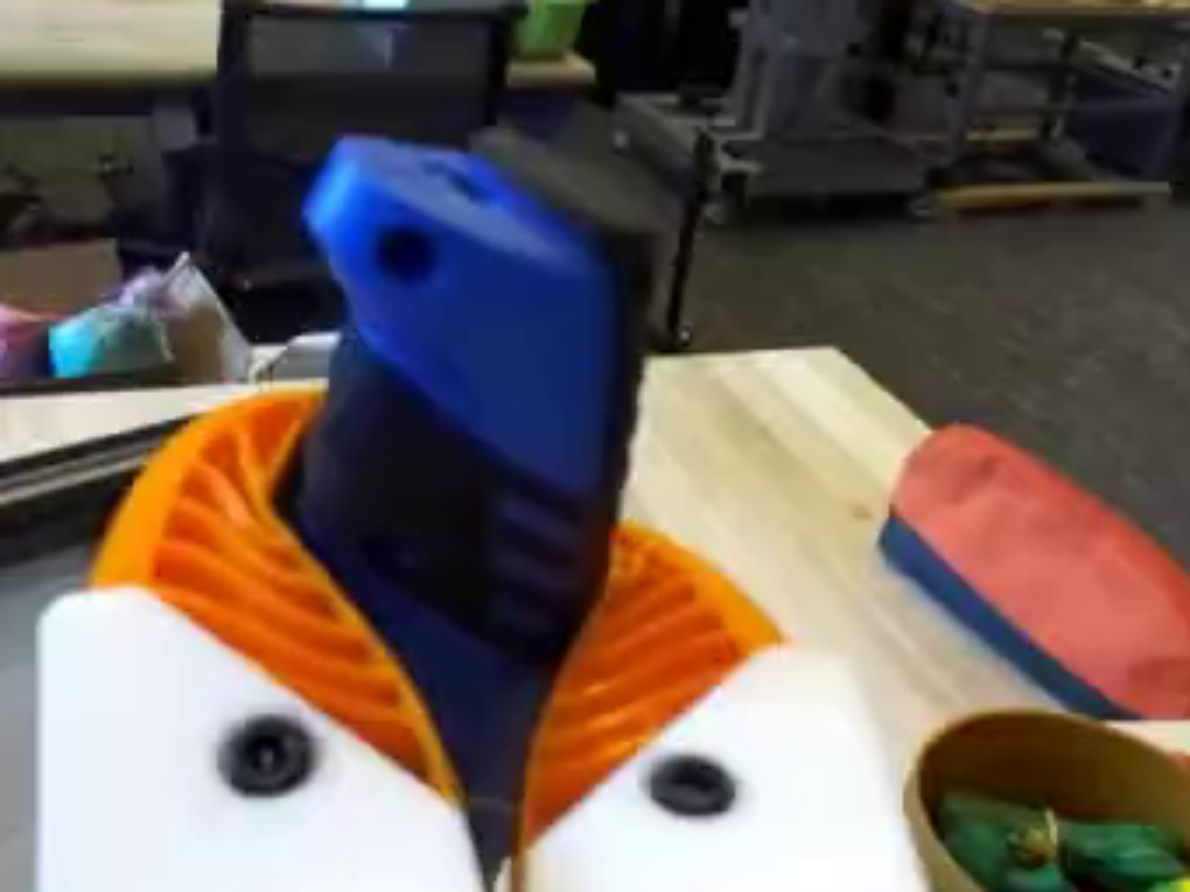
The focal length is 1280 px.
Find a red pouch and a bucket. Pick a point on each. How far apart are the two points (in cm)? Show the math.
Red pouch: at (1065, 568), depth ~ 71.2 cm
Bucket: at (995, 743), depth ~ 54.8 cm
Offset across the image ~ 11.9 cm
Depth offset = 71.2 - 54.8 = 16.4 cm
Straight-line distance = sqrt(offset across the image**2 + depth offset**2) = sqrt(11.9**2 + 16.4**2) = 20.3 cm
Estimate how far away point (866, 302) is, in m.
3.610
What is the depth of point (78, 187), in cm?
294.5
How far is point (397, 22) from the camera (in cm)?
179.7
